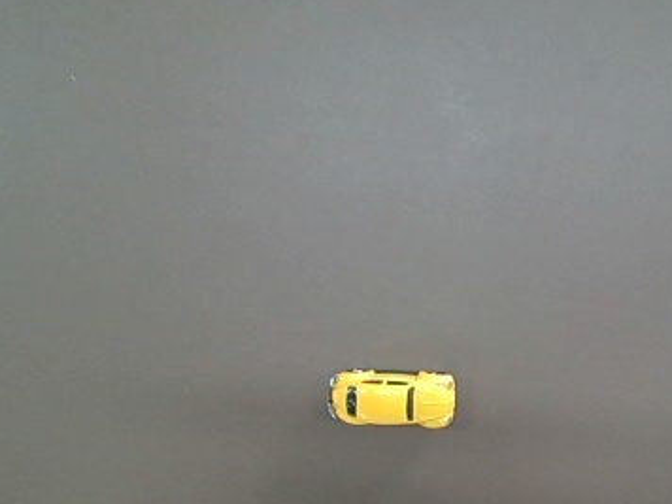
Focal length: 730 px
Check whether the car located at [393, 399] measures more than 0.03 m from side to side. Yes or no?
Yes
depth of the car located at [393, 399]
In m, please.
0.613 m
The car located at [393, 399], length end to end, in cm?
10.8 cm
